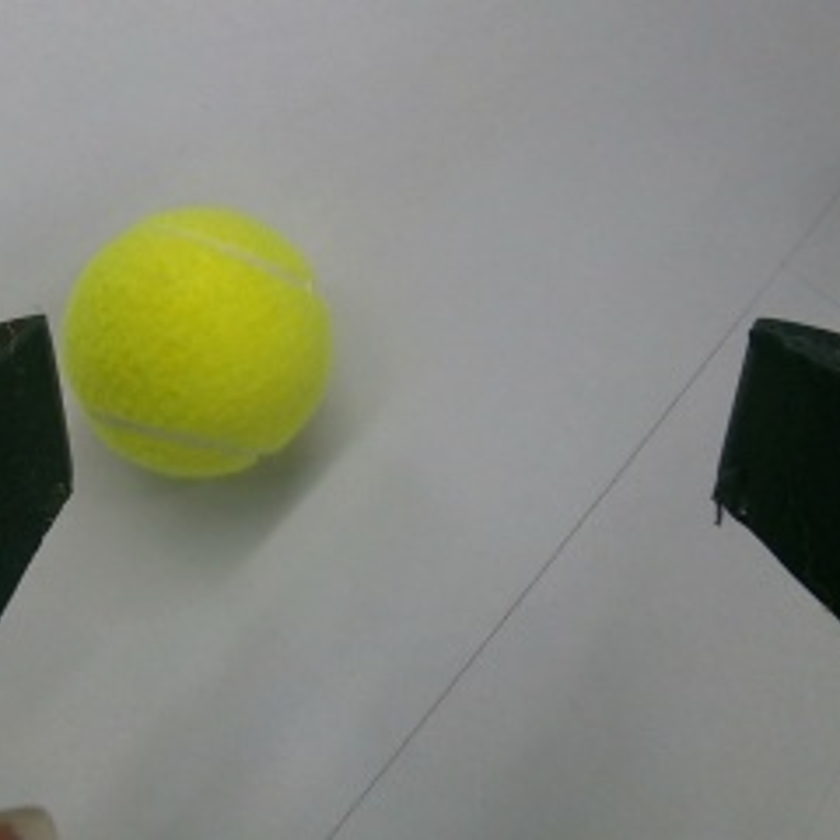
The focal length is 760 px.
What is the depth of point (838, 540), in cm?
7.9
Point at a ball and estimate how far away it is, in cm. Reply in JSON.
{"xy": [197, 344], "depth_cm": 16.1}
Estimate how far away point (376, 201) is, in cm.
26.1
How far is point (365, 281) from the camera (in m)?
0.25
